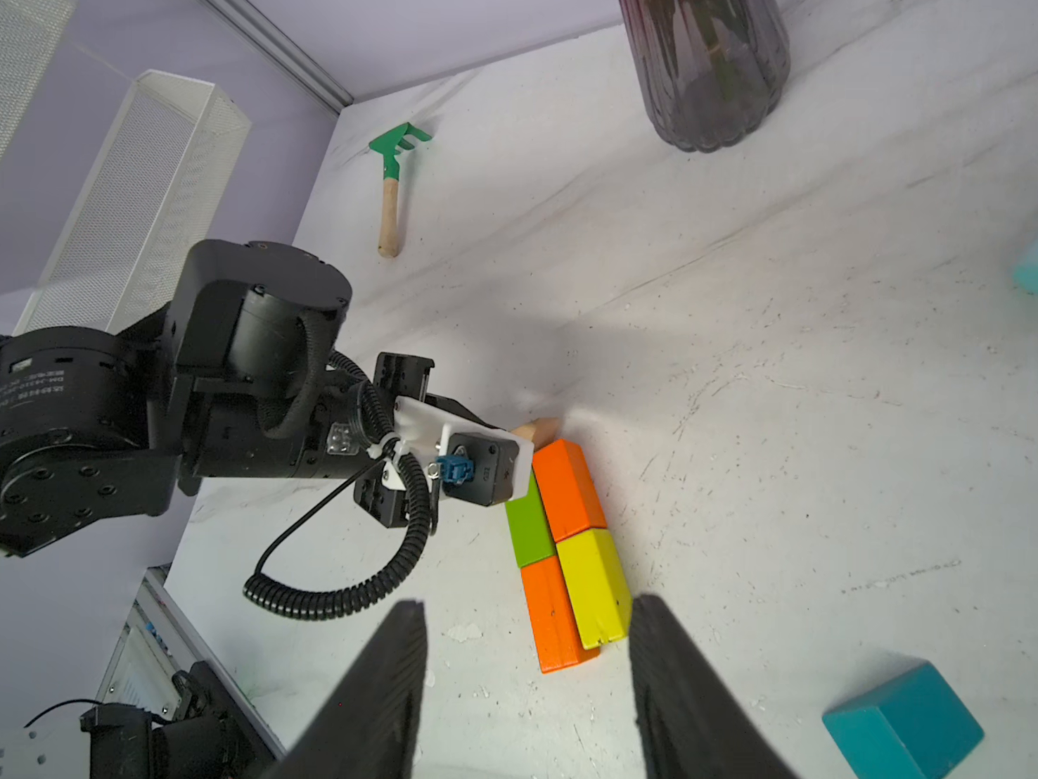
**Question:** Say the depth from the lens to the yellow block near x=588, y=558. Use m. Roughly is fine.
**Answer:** Looks like 0.30 m.

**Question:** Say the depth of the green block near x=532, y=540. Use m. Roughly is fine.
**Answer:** Looks like 0.33 m.

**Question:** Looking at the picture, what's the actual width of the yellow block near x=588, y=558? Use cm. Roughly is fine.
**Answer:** About 4 cm.

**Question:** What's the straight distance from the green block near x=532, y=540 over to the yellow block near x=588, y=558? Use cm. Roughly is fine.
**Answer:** Close to 4 cm.

